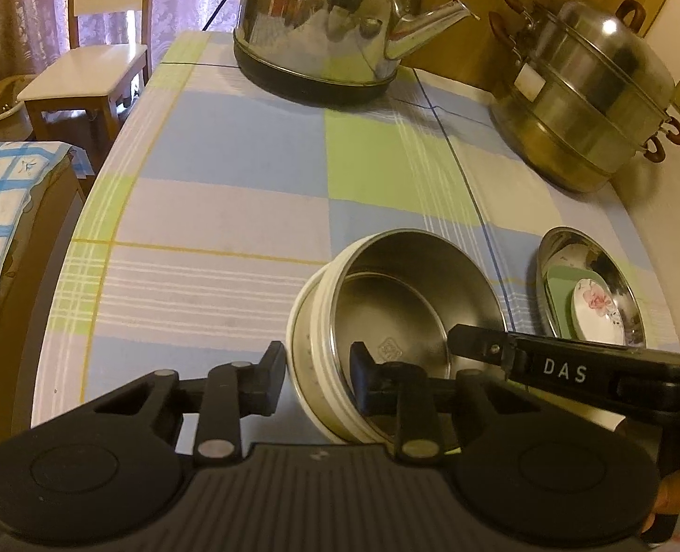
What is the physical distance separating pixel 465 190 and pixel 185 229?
30.6cm

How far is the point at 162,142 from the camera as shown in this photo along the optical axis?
11.20 inches

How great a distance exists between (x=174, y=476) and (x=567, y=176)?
0.562 meters

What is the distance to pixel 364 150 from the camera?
1.178ft

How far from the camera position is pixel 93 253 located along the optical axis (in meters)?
0.215

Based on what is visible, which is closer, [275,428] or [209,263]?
[275,428]

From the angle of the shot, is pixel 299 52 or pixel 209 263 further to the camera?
pixel 299 52

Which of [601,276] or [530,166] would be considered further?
[530,166]

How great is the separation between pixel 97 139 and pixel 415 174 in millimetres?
1353

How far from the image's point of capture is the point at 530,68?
1.205 ft

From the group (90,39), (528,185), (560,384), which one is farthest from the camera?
(90,39)

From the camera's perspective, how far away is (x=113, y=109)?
859mm

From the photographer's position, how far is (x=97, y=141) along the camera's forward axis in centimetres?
107.1

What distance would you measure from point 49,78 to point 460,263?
4.506ft

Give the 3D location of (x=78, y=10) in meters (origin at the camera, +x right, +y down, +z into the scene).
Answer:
(-0.984, -1.009, 0.725)

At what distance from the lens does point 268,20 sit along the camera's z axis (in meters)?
0.297

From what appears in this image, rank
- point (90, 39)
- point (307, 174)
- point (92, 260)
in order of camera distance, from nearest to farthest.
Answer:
point (92, 260) → point (307, 174) → point (90, 39)

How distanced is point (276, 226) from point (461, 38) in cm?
49.1

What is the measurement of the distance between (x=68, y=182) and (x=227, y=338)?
77.2 centimetres

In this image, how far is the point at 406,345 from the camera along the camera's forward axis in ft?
0.636

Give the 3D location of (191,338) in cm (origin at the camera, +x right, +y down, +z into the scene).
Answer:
(-9.8, 4.2, 21.3)

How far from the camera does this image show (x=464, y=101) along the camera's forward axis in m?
0.505

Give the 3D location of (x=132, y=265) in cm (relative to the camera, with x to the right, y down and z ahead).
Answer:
(-15.1, -0.6, 22.2)
